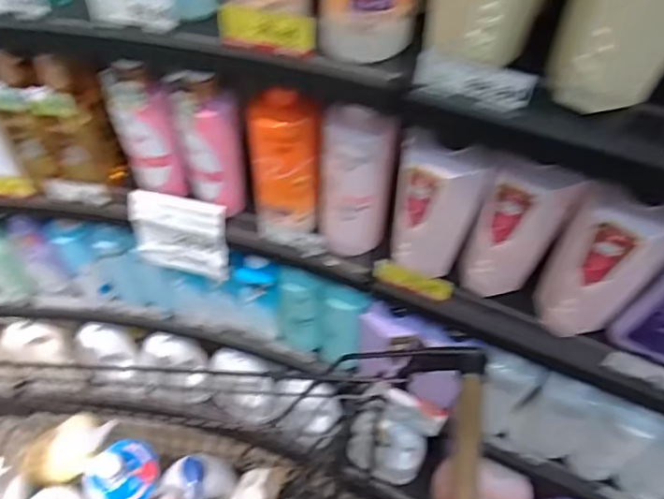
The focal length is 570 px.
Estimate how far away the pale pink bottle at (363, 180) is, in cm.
70.8
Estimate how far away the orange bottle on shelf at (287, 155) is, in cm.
72.9
